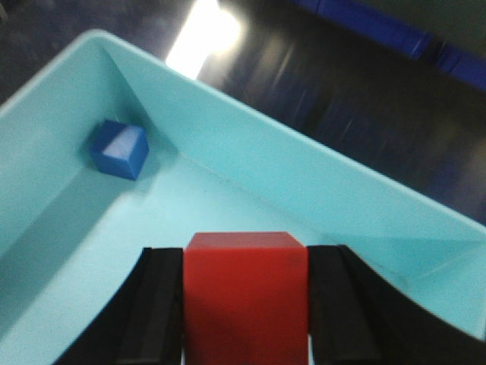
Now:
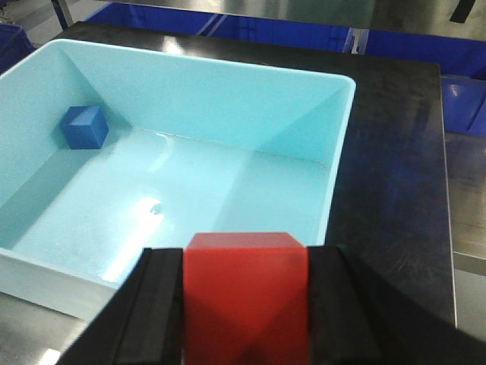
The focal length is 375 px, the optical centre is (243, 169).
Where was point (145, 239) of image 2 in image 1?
hidden
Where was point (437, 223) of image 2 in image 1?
out of view
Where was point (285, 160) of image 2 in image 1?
hidden
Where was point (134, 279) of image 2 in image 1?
on the gripper
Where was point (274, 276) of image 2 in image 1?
moved
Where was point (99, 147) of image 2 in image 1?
[135, 179]
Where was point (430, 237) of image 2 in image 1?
out of view
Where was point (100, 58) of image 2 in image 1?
[156, 78]
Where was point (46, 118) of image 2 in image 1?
[72, 138]
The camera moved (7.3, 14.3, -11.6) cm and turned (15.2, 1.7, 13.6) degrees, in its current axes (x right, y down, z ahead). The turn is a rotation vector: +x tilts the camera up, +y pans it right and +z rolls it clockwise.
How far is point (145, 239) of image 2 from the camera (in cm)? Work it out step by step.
In image 1: hidden, so can't triangulate
Estimated depth ≈ 34.5 cm
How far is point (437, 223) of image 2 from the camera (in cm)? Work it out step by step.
In image 1: out of view, so can't triangulate
Estimated depth ≈ 35.5 cm
